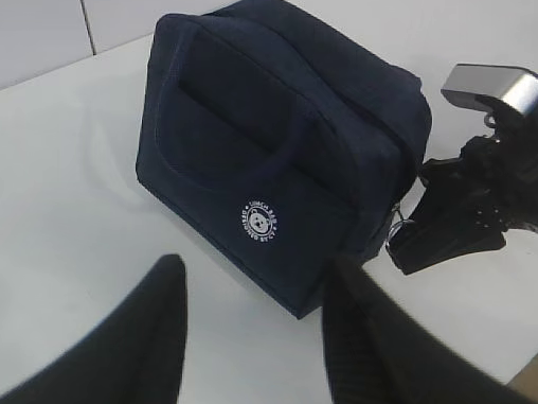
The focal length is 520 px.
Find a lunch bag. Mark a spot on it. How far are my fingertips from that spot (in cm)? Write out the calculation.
Where the fingertips would meet: pixel (257, 307), depth ~ 12.0 cm
Lunch bag: pixel (267, 151), depth ~ 38.6 cm
Ahead = object depth - fingertip depth = 38.6 - 12.0 = 26.6 cm
Right of the fingertips ~ 1.3 cm
Down from the fingertips ~ -3.7 cm
Total distance = sqrt(ahead**2 + right**2 + down**2) = sqrt(26.6**2 + 1.3**2 + (-3.7)**2) = 26.9 cm
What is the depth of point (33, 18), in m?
0.593
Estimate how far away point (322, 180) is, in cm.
37.0
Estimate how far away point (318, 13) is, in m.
0.759
